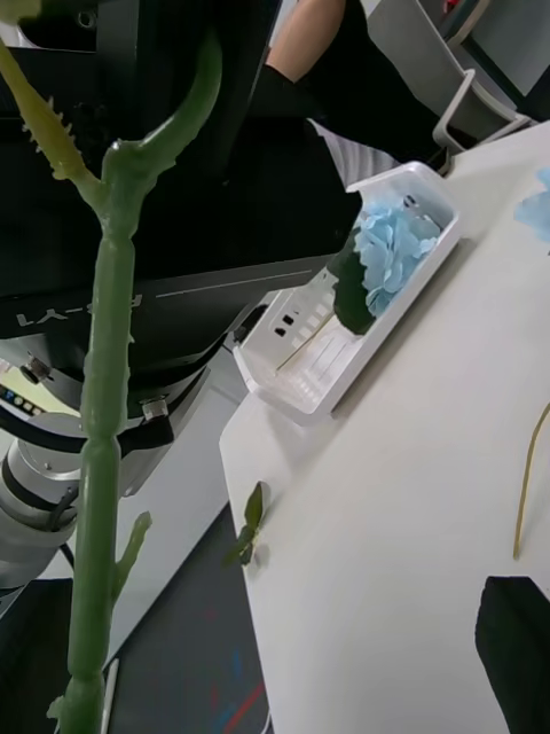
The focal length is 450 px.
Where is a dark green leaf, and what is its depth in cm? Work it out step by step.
Location: (254, 508)
Edges: (250, 526), (261, 483)
Apparent size = √((261 − 250)² + (526 − 483)²) = 44 px
Physical size ≈ 6.4 cm
Distance from the camera = focal length × physical size / apparent size = 450 × 6.4 / 44 = 65.5 cm
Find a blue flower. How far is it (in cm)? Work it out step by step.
Location: (390, 243)
Edges: (358, 233), (411, 274)
Apparent size = √((411 − 358)² + (274 − 233)²) = 67 px
Physical size ≈ 8.7 cm
Distance from the camera = focal length × physical size / apparent size = 450 × 8.7 / 67 = 58.4 cm
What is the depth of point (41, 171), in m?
0.105
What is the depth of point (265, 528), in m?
0.612
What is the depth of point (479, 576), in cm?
31.5
